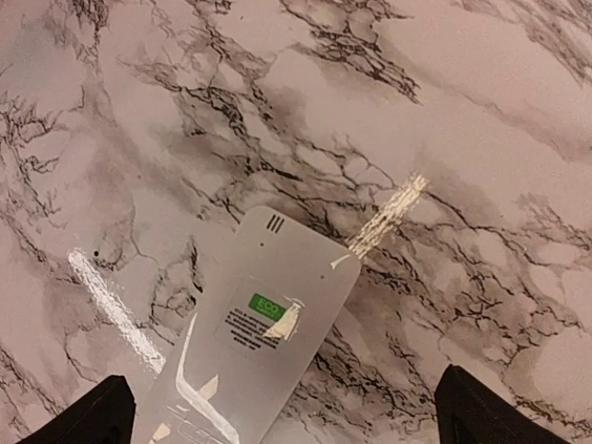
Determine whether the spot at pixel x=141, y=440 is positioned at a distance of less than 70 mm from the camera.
no
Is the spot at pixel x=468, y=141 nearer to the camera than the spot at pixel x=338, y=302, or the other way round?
the spot at pixel x=338, y=302
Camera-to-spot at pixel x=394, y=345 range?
about 156 mm
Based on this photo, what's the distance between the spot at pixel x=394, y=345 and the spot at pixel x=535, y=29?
about 212 mm
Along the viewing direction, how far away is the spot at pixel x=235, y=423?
about 139 mm
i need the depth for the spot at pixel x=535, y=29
about 176 mm
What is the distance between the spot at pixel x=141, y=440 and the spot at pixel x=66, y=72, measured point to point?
about 225 mm
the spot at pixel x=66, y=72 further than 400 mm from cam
no
